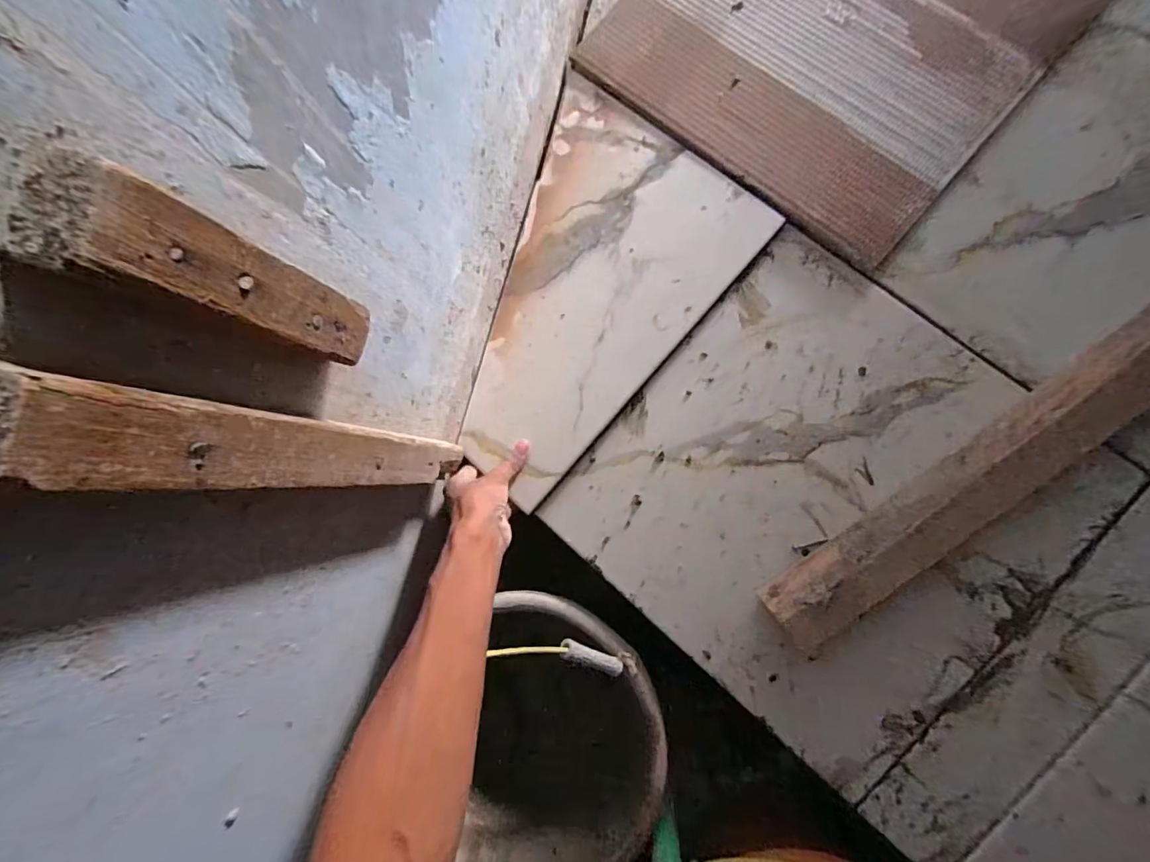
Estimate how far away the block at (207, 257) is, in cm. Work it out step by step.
Edges: (13, 199), (368, 312)
True size ≈ 16.4 cm
Size in the image = √((368 - 13)² + (312 - 199)²) = 373 px
Focal length ≈ 500 px
Depth = focal length · true size / size in the image = 500 · 16.4 / 373 = 22.0 cm
